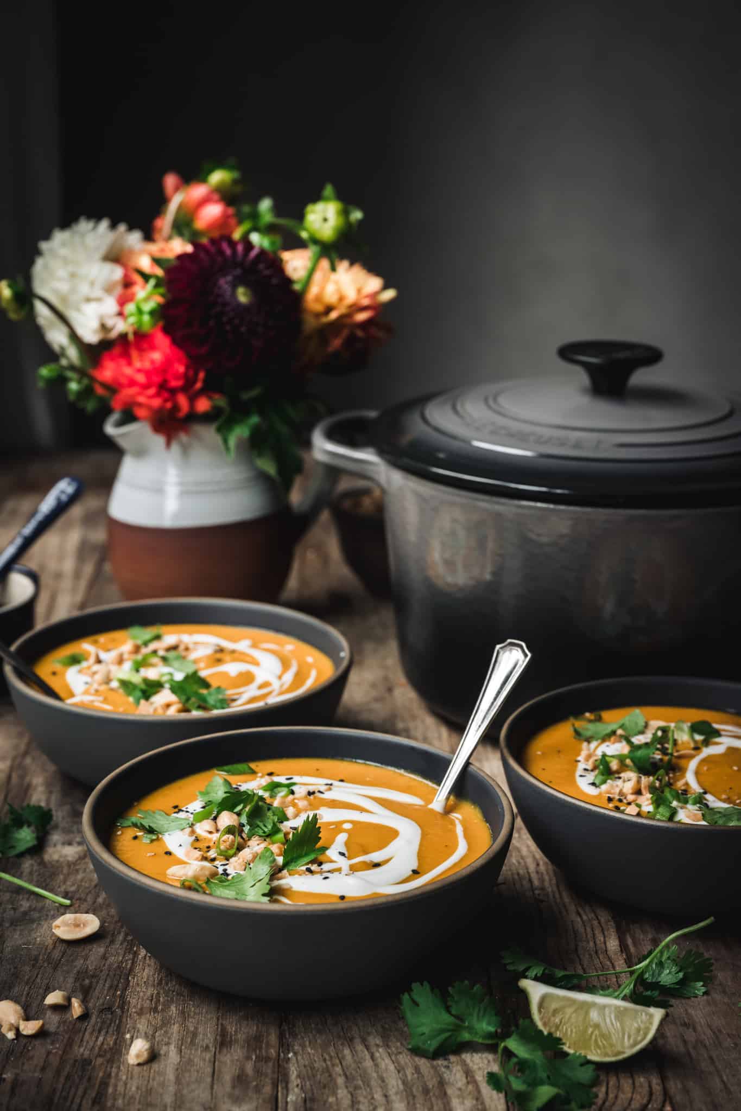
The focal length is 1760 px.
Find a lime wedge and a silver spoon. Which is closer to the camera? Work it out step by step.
Lime wedge: pixel (592, 1021), depth ~ 64.5 cm
Silver spoon: pixel (483, 711), depth ~ 74.4 cm
Comparison: 64.5 < 74.4
Closer: lime wedge
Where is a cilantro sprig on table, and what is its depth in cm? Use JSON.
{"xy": [534, 1048], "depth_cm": 63.1}
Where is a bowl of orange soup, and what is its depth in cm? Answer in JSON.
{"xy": [296, 858], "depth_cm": 67.7}
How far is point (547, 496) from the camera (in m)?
0.815
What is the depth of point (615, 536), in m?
0.817
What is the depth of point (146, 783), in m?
0.737
